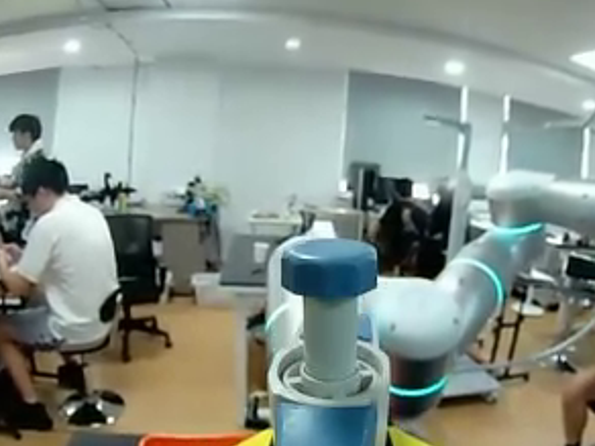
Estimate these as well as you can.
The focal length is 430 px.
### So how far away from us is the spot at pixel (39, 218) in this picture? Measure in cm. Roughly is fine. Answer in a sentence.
The distance between the lens and the spot at pixel (39, 218) is 161 centimeters.

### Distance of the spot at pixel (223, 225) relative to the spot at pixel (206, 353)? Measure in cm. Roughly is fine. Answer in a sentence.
The distance of the spot at pixel (206, 353) from the spot at pixel (223, 225) is about 261 centimeters.

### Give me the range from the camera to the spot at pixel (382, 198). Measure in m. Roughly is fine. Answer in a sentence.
The depth of the spot at pixel (382, 198) is 5.21 meters.

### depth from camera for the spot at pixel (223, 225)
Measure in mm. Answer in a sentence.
The camera is separated from the spot at pixel (223, 225) by 5226 millimeters.

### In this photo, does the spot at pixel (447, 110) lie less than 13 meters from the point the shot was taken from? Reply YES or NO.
YES

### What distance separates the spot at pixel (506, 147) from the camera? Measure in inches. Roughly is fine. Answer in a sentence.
Along the camera's viewing axis, the spot at pixel (506, 147) is 224 inches out.

